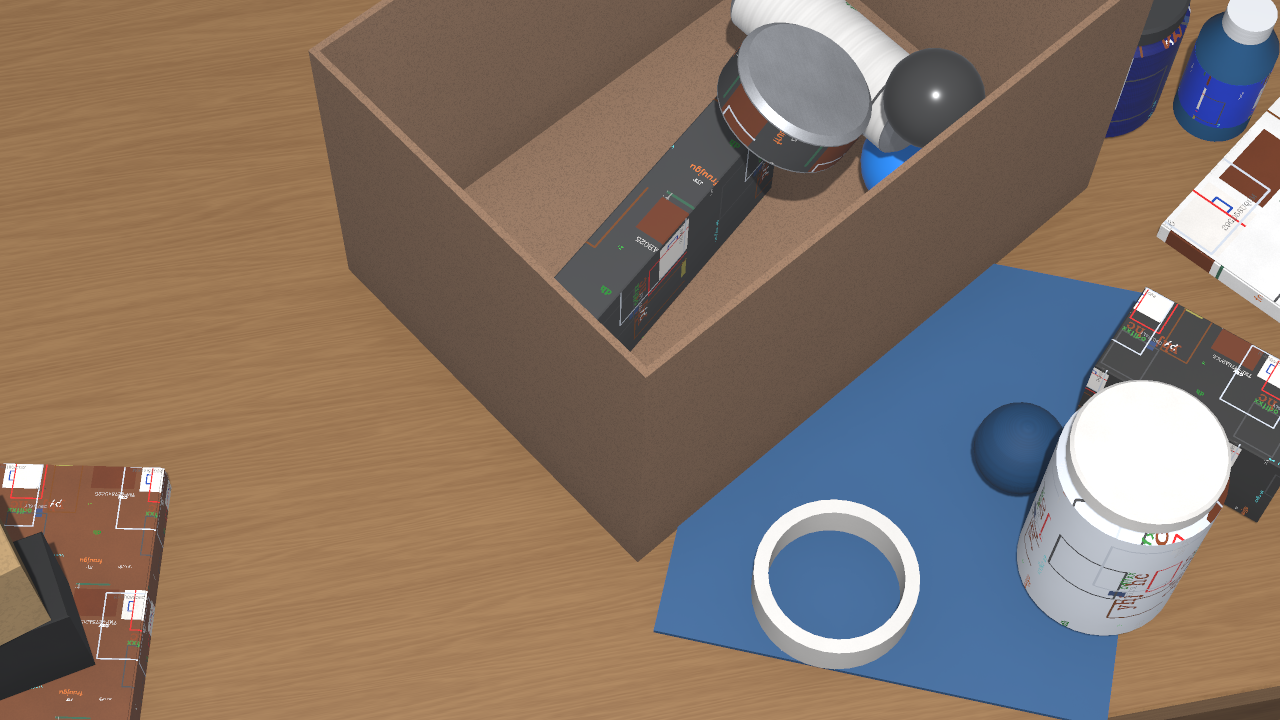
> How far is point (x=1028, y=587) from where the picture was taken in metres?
1.24 m
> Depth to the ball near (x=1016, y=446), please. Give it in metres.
1.24 m
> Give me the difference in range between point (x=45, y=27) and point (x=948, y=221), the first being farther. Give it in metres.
0.20 m
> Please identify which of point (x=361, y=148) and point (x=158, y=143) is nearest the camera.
Point (x=361, y=148)
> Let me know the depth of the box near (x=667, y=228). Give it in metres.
1.27 m
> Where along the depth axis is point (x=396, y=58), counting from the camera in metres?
1.22 m
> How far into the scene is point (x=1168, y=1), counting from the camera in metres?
1.32 m
